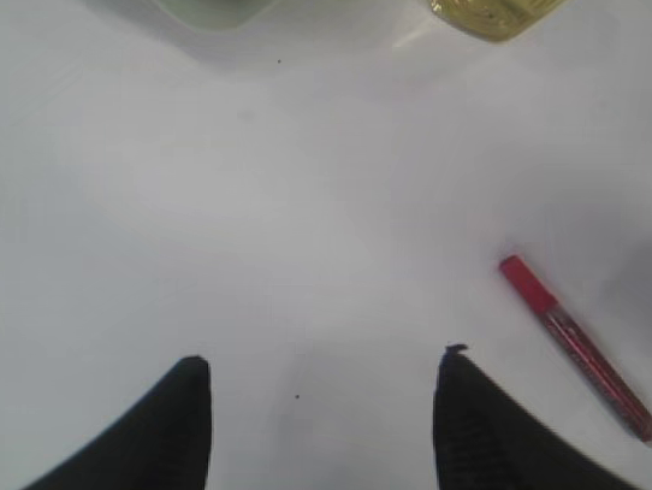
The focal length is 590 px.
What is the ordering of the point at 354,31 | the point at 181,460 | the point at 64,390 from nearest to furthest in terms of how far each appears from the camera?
1. the point at 181,460
2. the point at 64,390
3. the point at 354,31

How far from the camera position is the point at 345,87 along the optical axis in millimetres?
314

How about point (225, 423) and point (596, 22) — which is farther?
point (596, 22)

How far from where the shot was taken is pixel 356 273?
313 mm

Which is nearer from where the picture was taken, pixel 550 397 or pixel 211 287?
pixel 211 287

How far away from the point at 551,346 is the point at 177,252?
0.681ft

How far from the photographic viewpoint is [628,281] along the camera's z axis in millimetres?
337

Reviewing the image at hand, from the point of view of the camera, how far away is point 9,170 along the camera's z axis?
11.29 inches

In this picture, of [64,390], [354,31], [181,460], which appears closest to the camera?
[181,460]

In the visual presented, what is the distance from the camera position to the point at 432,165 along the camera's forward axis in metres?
0.320

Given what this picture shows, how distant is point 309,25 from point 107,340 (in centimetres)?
19.1

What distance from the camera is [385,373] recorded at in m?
0.314

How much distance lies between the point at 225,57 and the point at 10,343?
0.581 feet

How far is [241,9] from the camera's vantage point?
26.5 centimetres

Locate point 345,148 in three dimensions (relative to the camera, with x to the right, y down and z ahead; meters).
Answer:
(0.010, -0.051, 0.313)

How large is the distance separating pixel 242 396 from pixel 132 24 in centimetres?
19.6

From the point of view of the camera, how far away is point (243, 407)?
30.2 cm

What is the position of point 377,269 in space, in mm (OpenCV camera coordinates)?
(27, 13, 315)

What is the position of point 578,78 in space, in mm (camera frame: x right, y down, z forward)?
(140, -92, 334)

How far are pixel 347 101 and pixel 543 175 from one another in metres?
0.116

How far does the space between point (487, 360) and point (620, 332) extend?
7.8cm

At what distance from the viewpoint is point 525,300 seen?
325mm

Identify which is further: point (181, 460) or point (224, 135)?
point (224, 135)
